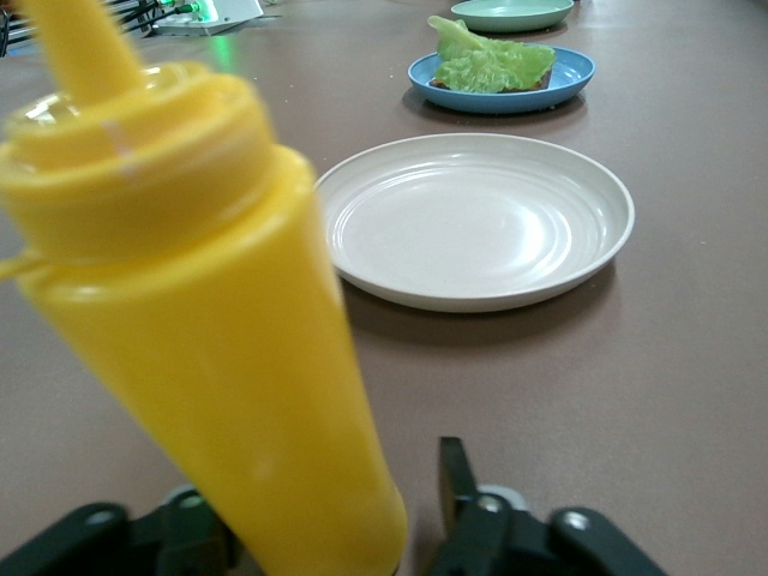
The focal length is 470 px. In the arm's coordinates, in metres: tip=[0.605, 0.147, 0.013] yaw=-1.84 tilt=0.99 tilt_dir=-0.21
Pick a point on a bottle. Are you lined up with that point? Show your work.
Bottle: pixel (217, 312)
Where the gripper would land if lowered straight down: (363, 485)
Offset right in the image ≈ -0.005 m
Offset up in the image ≈ -0.037 m (measured in the arm's xy plane; from this camera angle, the point appears above the landing spot)
Image right, in the arm's axes = (cos(yaw), sin(yaw)) = (cos(-1.84), sin(-1.84)) = (-0.266, -0.964)
Image up, in the arm's axes = (-sin(yaw), cos(yaw)) = (0.964, -0.266)
Move = offset right × image right + offset up × image up = -0.005 × (-0.266, -0.964) + (-0.037) × (0.964, -0.266) = (-0.034, 0.015) m
New position = tip + move = (0.605, 0.147) + (-0.034, 0.015) = (0.571, 0.162) m
Length of the move = √((-0.034)² + 0.015²) = 0.037 m
Lined up (within 0.02 m)? 0.037 ≥ 0.02, so no
